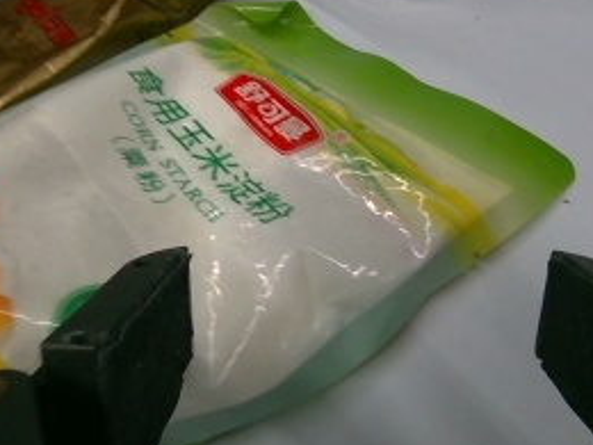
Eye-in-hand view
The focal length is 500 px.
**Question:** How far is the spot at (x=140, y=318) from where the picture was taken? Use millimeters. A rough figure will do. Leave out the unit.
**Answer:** 71

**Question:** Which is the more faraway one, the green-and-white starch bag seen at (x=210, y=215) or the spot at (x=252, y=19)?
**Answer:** spot at (x=252, y=19)

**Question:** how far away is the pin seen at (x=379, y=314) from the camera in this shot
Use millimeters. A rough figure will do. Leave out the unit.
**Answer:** not in view

